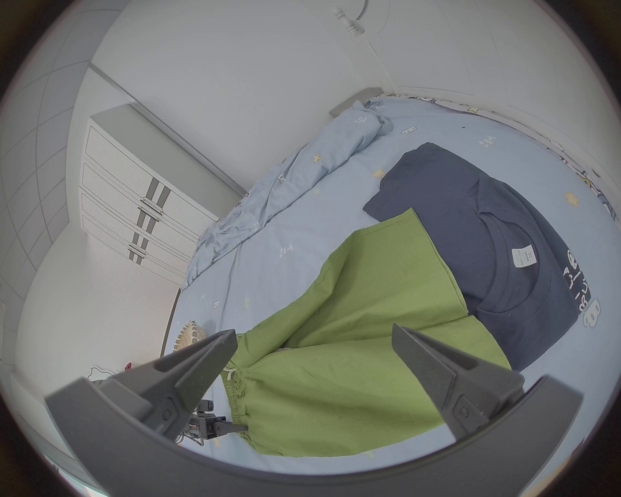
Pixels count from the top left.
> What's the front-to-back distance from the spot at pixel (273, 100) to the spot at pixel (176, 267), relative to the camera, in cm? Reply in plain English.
Around 62.4 cm, I think.
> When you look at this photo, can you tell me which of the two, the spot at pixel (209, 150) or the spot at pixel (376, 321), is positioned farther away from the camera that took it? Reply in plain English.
The spot at pixel (209, 150), by depth.
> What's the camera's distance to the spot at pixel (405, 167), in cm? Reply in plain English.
33.1 cm from the camera.
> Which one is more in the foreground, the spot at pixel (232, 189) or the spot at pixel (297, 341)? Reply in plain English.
Should be the spot at pixel (297, 341).
